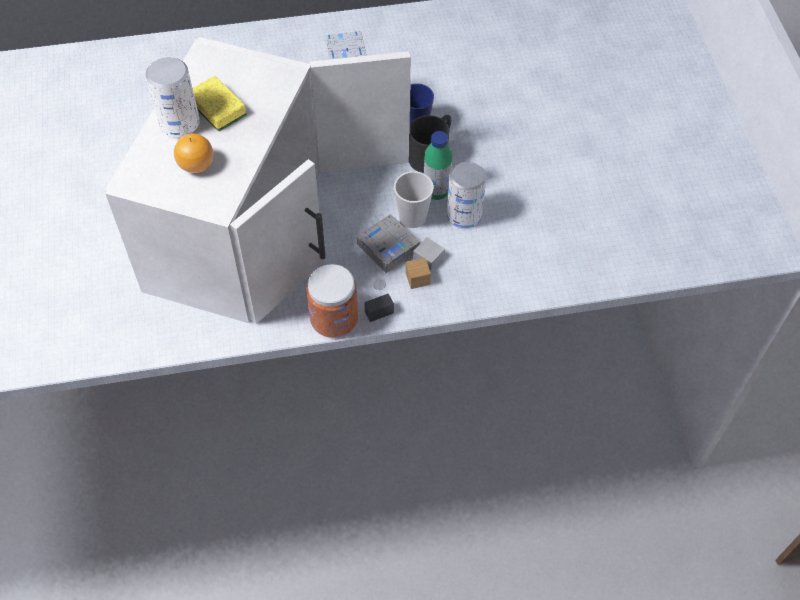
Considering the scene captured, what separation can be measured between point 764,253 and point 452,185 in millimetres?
596

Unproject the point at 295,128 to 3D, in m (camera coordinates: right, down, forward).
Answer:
(-0.192, -0.316, 1.952)

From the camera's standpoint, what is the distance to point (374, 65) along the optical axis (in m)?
1.831

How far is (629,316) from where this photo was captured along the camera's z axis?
293.5 cm

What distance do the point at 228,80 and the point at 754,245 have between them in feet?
3.289

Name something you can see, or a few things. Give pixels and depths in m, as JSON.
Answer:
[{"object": "cube", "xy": [418, 273], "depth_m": 1.886}]

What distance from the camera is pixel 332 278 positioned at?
1.784 meters

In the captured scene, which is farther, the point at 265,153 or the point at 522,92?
the point at 522,92

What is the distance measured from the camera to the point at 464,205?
1921mm

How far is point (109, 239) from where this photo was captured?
1.966 metres

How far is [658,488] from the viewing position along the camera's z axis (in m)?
2.664

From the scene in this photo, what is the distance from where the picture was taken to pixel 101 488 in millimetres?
2653

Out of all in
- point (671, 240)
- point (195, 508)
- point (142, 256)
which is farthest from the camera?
point (195, 508)

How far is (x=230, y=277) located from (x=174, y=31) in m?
0.760

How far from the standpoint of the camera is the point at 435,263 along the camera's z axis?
1.933 meters

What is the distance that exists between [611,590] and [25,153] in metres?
1.641

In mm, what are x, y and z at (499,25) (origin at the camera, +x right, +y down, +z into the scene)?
(214, -589, 2275)

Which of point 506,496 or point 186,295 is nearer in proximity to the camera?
point 186,295
